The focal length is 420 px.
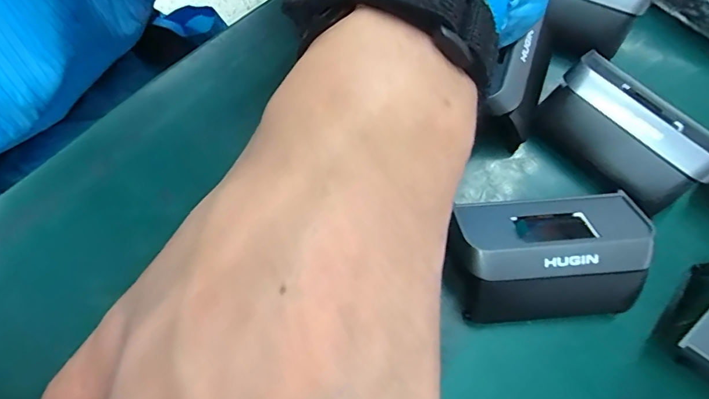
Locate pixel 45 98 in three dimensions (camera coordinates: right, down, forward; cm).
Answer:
(-16.6, -5.4, 22.0)

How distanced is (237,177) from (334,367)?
0.050 m

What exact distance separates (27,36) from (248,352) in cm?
20.8

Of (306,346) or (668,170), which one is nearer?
(306,346)

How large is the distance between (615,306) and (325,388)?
0.459ft

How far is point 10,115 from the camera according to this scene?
220 millimetres

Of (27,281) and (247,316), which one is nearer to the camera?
(247,316)

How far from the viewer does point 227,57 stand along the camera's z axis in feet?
0.706

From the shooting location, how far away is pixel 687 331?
0.161 metres

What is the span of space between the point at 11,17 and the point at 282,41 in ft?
0.412

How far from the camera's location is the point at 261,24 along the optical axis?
0.709 feet

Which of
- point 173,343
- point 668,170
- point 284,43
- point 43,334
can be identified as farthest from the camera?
point 284,43

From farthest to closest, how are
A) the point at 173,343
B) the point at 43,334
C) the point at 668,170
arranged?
1. the point at 668,170
2. the point at 43,334
3. the point at 173,343

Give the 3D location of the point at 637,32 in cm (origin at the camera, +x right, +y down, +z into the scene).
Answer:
(16.8, -9.9, 25.7)

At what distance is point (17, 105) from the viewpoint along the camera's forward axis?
21.7 cm

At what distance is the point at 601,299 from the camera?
0.170 metres

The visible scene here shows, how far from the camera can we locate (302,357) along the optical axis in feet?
0.288

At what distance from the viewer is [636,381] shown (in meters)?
0.173

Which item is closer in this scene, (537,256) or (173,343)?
(173,343)

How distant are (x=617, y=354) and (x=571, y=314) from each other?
0.080ft

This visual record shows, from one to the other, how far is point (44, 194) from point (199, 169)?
69mm

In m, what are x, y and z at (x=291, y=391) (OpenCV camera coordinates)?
(-0.013, 0.040, 0.086)

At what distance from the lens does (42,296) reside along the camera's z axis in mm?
164
